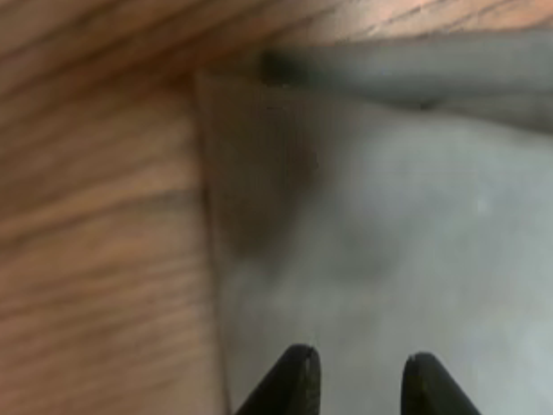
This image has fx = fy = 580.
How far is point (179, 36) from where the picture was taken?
12.9 centimetres
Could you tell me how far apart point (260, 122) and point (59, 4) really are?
4.8 centimetres
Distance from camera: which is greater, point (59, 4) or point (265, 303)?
point (265, 303)
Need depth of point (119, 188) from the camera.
14.2 centimetres
